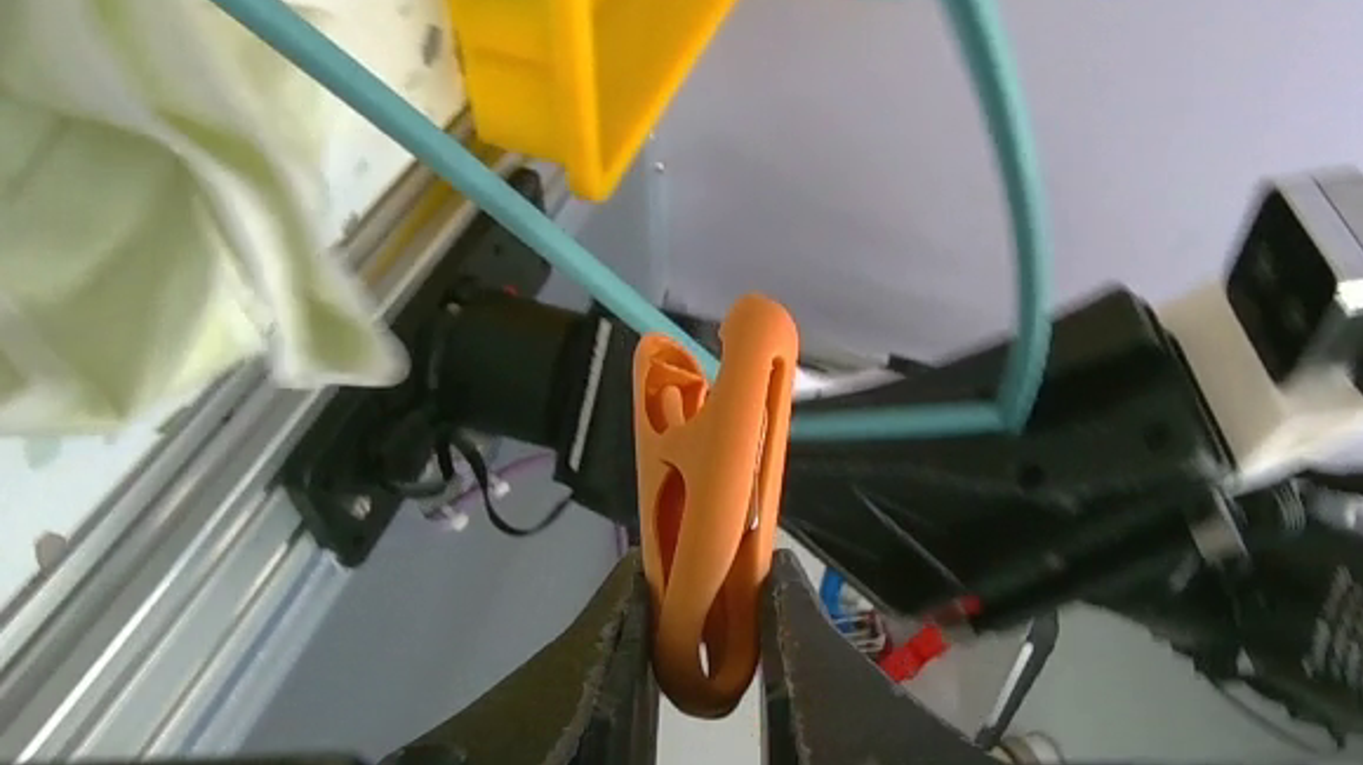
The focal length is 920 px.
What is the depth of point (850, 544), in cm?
25.5
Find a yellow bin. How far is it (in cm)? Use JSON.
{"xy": [582, 20], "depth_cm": 33.8}
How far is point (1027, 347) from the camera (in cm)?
22.2
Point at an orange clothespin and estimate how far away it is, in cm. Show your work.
Pixel: (709, 438)
Endpoints: (715, 377), (715, 716)
Apparent size = 716 - 377 = 339 px
Real size ≈ 4.5 cm
Depth = focal length * real size / apparent size = 920 * 4.5 / 339 = 12.2 cm
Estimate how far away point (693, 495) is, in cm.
12.2
